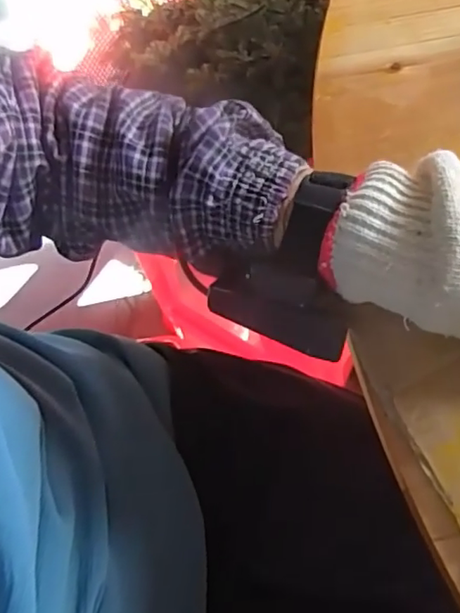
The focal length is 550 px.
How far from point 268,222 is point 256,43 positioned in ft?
1.133

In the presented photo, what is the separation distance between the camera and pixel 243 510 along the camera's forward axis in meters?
0.403

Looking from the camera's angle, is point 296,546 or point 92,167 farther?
point 296,546

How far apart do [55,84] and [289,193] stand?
14.3cm

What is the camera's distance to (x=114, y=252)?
47.20 inches

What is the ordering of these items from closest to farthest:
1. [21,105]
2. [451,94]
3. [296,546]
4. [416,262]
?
[416,262] < [21,105] < [451,94] < [296,546]

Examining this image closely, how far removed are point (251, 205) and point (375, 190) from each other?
0.200 ft

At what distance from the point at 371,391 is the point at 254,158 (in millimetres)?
133

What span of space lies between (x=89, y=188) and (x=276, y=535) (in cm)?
25.6

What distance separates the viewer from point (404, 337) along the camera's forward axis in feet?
0.919

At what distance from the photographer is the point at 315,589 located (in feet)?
1.367

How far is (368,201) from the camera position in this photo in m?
0.245

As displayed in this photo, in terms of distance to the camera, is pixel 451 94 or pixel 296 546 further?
pixel 296 546

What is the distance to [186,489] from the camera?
16.06 inches

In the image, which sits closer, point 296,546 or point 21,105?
point 21,105

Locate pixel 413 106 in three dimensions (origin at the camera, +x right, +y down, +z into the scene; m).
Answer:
(0.123, -0.135, 0.343)

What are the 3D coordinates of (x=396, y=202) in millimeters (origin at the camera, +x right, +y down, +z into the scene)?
(78, -49, 246)

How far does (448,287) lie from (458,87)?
7.44 inches

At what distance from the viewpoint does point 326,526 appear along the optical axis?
390 mm

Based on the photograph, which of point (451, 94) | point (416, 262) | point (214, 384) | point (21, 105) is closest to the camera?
point (416, 262)

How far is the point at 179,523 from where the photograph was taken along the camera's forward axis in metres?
0.397

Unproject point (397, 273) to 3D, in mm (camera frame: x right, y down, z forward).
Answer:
(75, -15, 241)

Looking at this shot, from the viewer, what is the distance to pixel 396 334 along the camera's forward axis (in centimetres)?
27.9
